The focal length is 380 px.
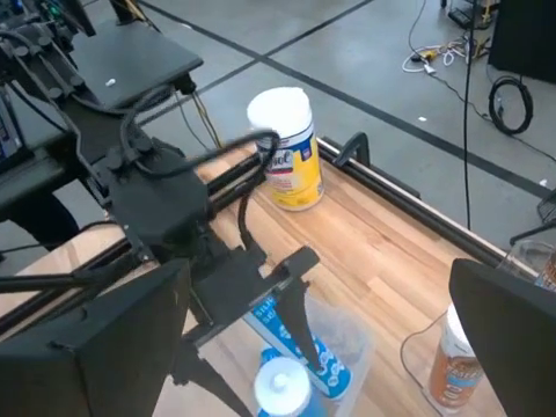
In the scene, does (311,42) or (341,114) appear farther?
(311,42)

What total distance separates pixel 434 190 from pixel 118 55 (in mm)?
1411

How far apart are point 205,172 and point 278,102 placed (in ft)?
1.028

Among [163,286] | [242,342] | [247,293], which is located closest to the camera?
[163,286]

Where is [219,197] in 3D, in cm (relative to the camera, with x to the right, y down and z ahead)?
(-12.2, -2.3, 79.4)

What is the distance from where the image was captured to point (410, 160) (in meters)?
1.912

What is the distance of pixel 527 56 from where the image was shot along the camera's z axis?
2.066m

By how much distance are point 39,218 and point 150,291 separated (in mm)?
1487

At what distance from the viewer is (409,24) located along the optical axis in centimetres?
285.0

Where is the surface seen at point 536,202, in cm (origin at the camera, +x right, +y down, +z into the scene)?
(111.7, -2.8, 157.7)

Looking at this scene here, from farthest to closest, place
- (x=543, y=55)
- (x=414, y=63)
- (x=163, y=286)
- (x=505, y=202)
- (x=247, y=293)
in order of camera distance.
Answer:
(x=414, y=63) → (x=543, y=55) → (x=505, y=202) → (x=247, y=293) → (x=163, y=286)

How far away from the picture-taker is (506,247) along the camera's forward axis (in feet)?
4.825

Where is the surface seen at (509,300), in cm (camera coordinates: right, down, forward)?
(5.1, 2.0, 8.1)

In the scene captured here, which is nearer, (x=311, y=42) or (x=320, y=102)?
(x=320, y=102)

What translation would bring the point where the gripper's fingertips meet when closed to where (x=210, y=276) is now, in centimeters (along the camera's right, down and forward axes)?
(-6.9, 3.7, 20.1)

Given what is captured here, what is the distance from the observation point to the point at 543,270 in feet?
1.305

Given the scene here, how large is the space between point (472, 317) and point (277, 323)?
1.173 ft

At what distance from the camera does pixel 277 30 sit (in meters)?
3.273

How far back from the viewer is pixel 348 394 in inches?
18.82

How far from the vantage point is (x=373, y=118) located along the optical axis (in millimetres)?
2203

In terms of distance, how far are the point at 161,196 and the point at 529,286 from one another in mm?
236

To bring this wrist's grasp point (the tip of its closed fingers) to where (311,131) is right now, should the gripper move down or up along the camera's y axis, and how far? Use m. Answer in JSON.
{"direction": "up", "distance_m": 0.148}

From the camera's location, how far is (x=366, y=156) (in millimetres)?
813

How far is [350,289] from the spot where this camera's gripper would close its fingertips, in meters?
0.515

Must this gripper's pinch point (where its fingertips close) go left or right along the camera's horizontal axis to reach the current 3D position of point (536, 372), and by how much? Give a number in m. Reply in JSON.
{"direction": "right", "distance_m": 0.039}

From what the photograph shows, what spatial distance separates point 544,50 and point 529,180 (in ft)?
2.808

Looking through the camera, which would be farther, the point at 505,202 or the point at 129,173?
the point at 505,202
